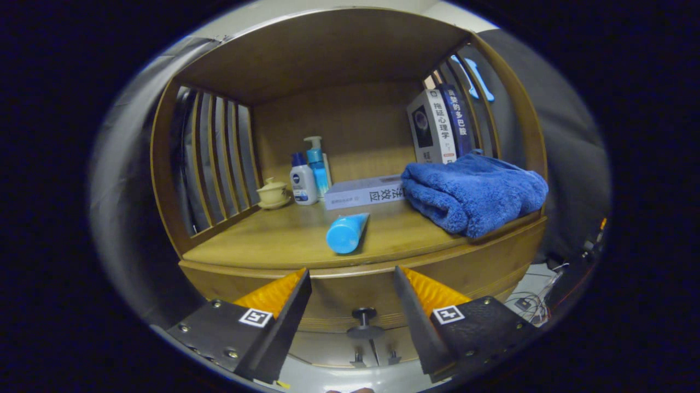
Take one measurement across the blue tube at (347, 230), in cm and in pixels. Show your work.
Actual size: about 3.0 cm
Edge pixels: (331, 224), (361, 236)
Size in the image = sqrt((361 - 331)^2 + (236 - 224)^2) = 32 px
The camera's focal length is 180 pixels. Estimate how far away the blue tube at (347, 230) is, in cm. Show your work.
Distance from the camera = focal length * actual size / size in the image = 180 * 3.0 / 32 = 16.9 cm
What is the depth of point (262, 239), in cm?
23.2
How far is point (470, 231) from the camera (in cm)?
14.4
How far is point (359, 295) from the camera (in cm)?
15.0
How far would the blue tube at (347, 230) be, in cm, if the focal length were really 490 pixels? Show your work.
Distance from the camera = focal length * actual size / size in the image = 490 * 3.0 / 32 = 45.9 cm
